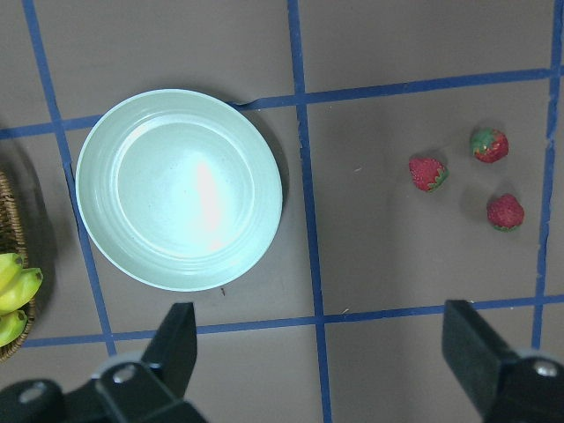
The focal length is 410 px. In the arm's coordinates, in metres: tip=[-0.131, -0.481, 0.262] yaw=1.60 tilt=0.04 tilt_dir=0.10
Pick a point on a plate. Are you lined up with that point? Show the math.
Plate: at (179, 187)
Going straight down, the gripper lands at: (305, 185)
Error right in the picture ~ -0.125 m
Error up in the picture ~ 0.001 m
Picture right, in the arm's axes = (cos(yaw), sin(yaw)) = (cos(1.60), sin(1.60)) = (-0.029, 1.000)
Picture up, in the arm's axes = (-sin(yaw), cos(yaw)) = (-1.000, -0.029)
Move = error right * picture right + error up * picture up = -0.125 * (-0.029, 1.000) + 0.001 * (-1.000, -0.029) = (0.003, -0.125) m
New position = tip + move = (-0.131, -0.481) + (0.003, -0.125) = (-0.128, -0.606) m
Distance to move = sqrt(0.003**2 + (-0.125)**2) = 0.125 m
Lined up (within 0.02 m)? 0.125 >= 0.02, so no
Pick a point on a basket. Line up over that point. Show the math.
Basket: at (12, 242)
Going straight down, the gripper lands at: (305, 185)
Error right in the picture ~ -0.295 m
Error up in the picture ~ -0.049 m
Picture right, in the arm's axes = (cos(yaw), sin(yaw)) = (cos(1.60), sin(1.60)) = (-0.029, 1.000)
Picture up, in the arm's axes = (-sin(yaw), cos(yaw)) = (-1.000, -0.029)
Move = error right * picture right + error up * picture up = -0.295 * (-0.029, 1.000) + (-0.049) * (-1.000, -0.029) = (0.058, -0.294) m
New position = tip + move = (-0.131, -0.481) + (0.058, -0.294) = (-0.073, -0.775) m
Distance to move = sqrt(0.058**2 + (-0.294)**2) = 0.300 m
Lined up before the move (within 0.02 m)? 0.300 >= 0.02, so no
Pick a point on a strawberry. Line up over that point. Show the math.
Strawberry: at (429, 172)
Going straight down, the gripper lands at: (305, 185)
Error right in the picture ~ 0.114 m
Error up in the picture ~ 0.014 m
Picture right, in the arm's axes = (cos(yaw), sin(yaw)) = (cos(1.60), sin(1.60)) = (-0.029, 1.000)
Picture up, in the arm's axes = (-sin(yaw), cos(yaw)) = (-1.000, -0.029)
Move = error right * picture right + error up * picture up = 0.114 * (-0.029, 1.000) + 0.014 * (-1.000, -0.029) = (-0.017, 0.114) m
New position = tip + move = (-0.131, -0.481) + (-0.017, 0.114) = (-0.148, -0.367) m
Distance to move = sqrt((-0.017)**2 + 0.114**2) = 0.115 m
Lined up before the move (within 0.02 m)? 0.115 >= 0.02, so no
